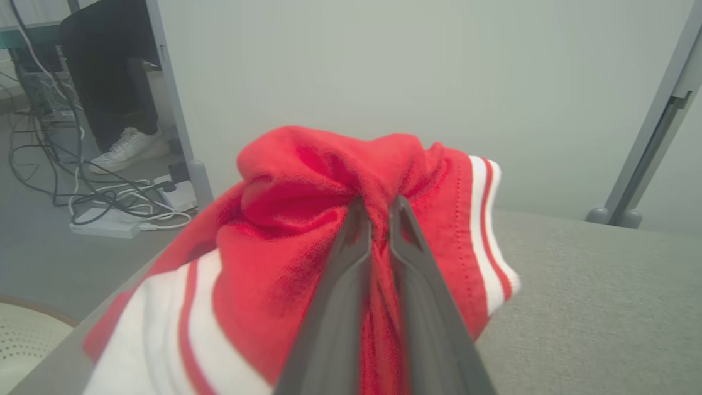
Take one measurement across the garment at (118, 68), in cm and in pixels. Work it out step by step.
Physical size ≈ 47.4 cm
Edge pixels: (96, 2), (139, 129)
Size in pixels = √((139 − 96)² + (129 − 2)²) = 134 px
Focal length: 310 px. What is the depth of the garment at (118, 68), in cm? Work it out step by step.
Distance = focal length × physical size / size in pixels = 310 × 47.4 / 134 = 109.7 cm
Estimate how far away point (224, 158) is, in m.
0.755
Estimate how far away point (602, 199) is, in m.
0.669
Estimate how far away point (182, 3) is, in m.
0.587
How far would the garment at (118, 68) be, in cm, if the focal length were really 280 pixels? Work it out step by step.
Distance = focal length × physical size / size in pixels = 280 × 47.4 / 134 = 99.0 cm
